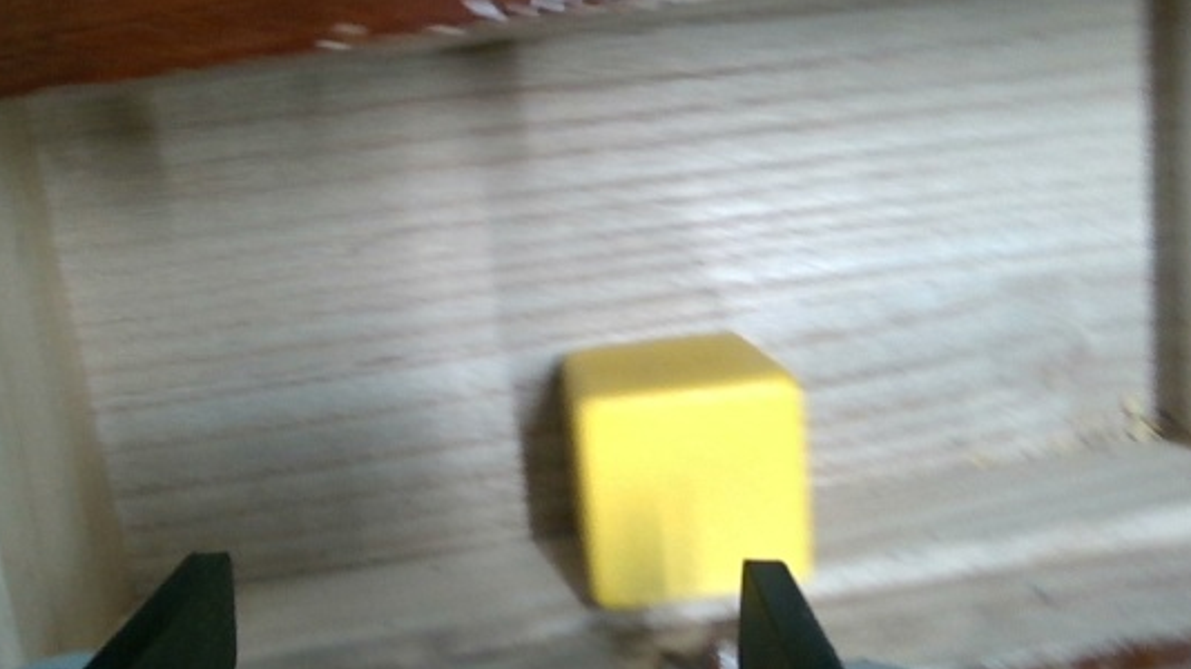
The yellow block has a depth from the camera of 19.1 centimeters.
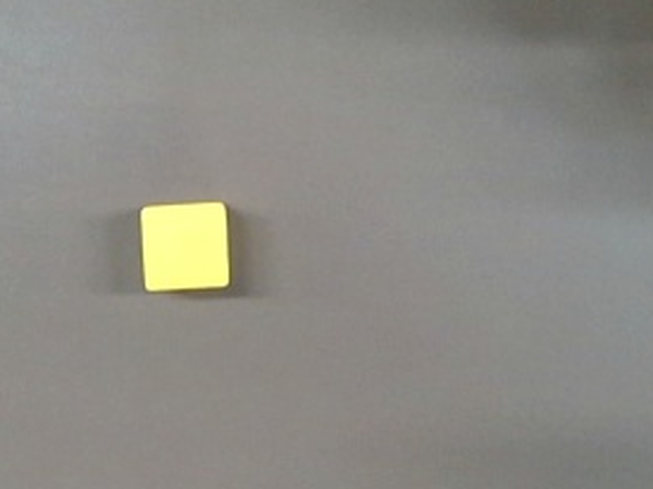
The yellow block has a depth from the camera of 55.2 centimeters.
